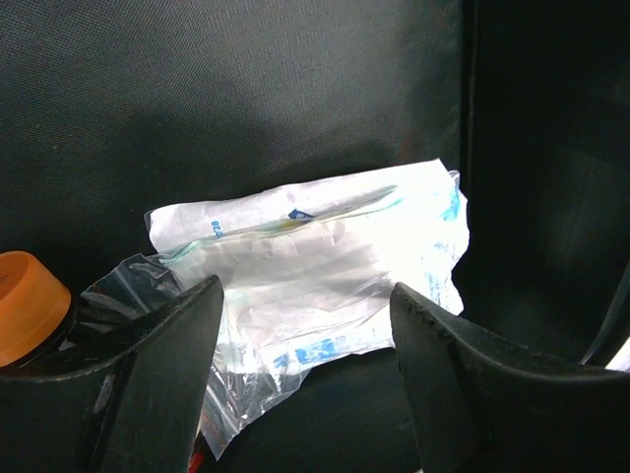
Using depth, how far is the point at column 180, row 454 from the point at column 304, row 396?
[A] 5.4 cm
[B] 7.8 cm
[B] 7.8 cm
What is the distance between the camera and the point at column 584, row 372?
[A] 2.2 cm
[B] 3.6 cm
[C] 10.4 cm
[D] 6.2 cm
[D] 6.2 cm
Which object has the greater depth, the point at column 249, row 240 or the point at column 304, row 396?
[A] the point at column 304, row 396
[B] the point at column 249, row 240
[A] the point at column 304, row 396
